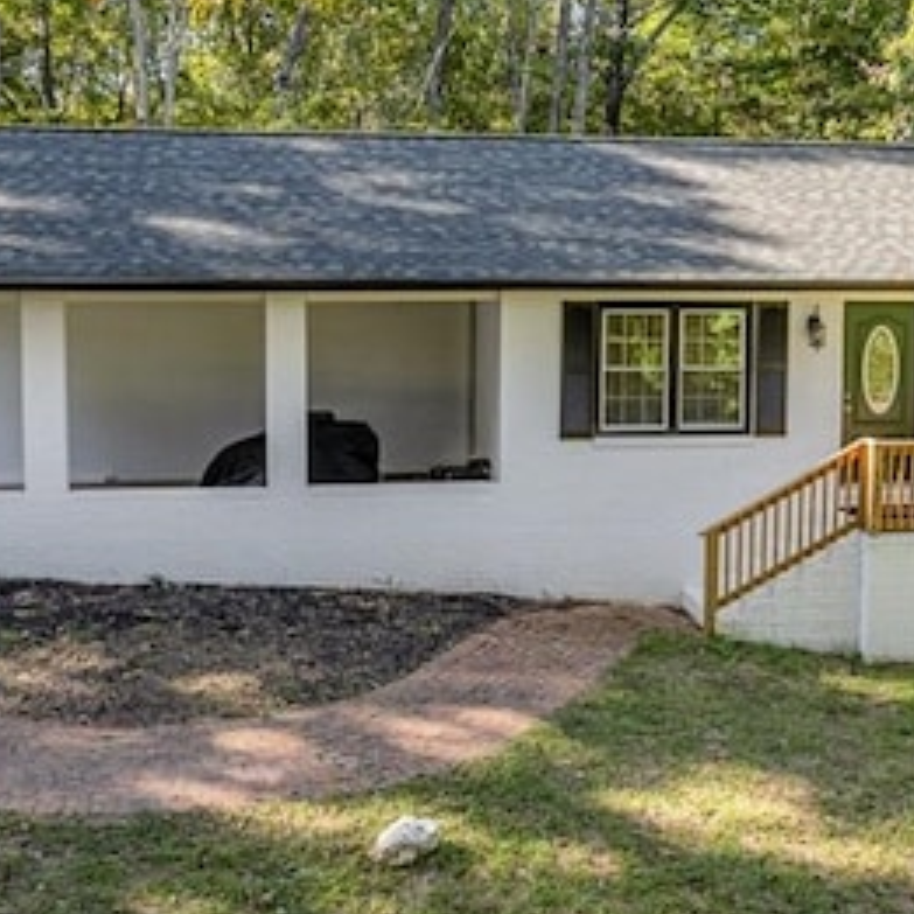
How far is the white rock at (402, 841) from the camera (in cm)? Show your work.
Edge pixels: (372, 858), (439, 821)
True span ≈ 33.0 cm
Span in pixels = sqrt((439 - 372)^2 + (858 - 821)^2) = 77 px
Focal length ≈ 1290 px
Distance from the camera = focal length * true span / span in pixels = 1290 * 33.0 / 77 = 552.9 cm
